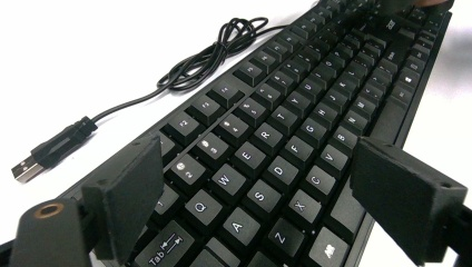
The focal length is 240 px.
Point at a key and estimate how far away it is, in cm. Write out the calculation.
Position in the image: (267, 195)
Opposite edges: (254, 212), (270, 187)
Span in pixels = √((270 − 254)² + (212 − 187)²) = 30 px
Actual span ≈ 1.5 cm
Depth = focal length × actual span / span in pixels = 240 × 1.5 / 30 = 12.0 cm
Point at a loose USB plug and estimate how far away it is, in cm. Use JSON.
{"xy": [27, 167], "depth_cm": 12.8}
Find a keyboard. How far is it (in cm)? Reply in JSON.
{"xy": [278, 138], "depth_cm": 14.4}
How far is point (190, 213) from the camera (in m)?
0.11
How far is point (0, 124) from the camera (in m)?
0.15
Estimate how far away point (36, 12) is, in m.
0.22
